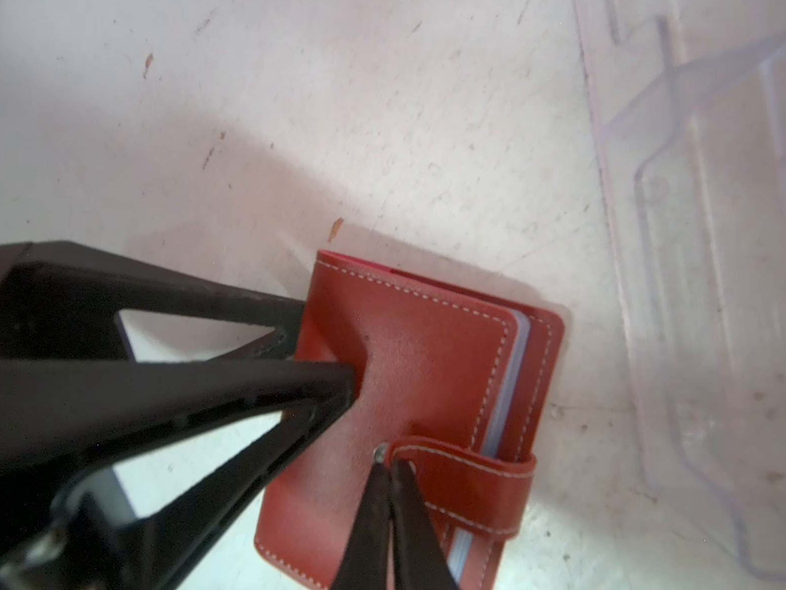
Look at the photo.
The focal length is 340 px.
What is the current distance between the fingertips and the metal snap near (381, 453)? Round it.
Answer:
~1 cm
